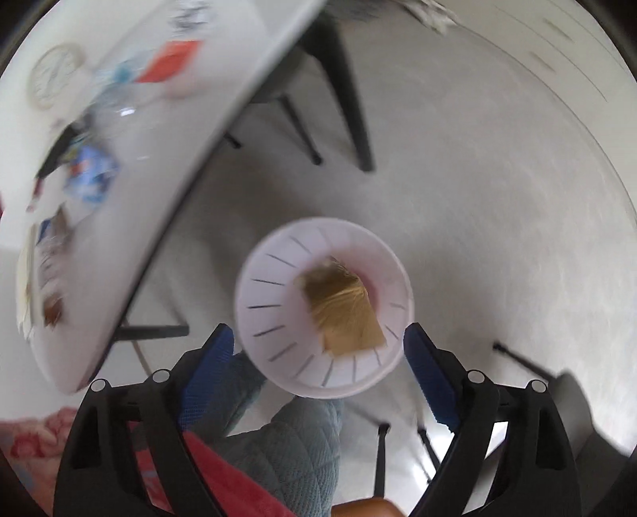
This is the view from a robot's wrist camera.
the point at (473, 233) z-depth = 78.2 cm
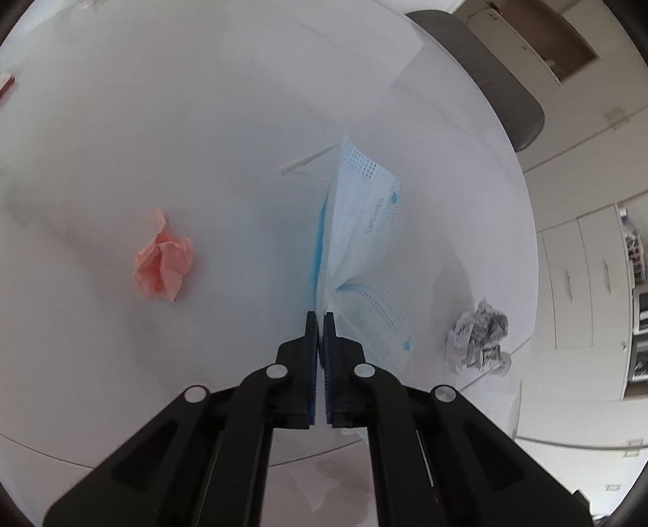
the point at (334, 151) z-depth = 20.8 cm
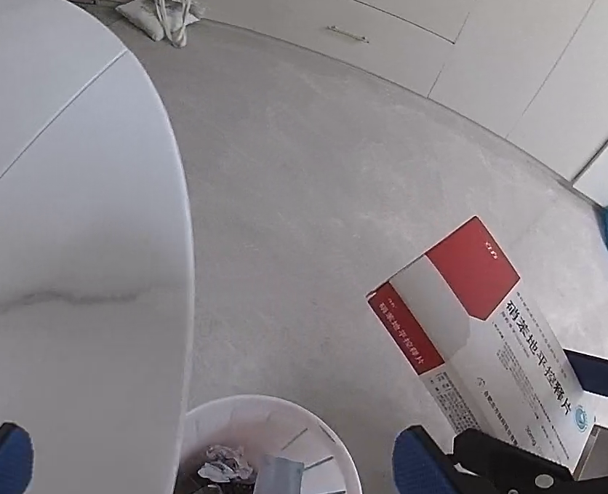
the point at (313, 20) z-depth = 170.8 cm
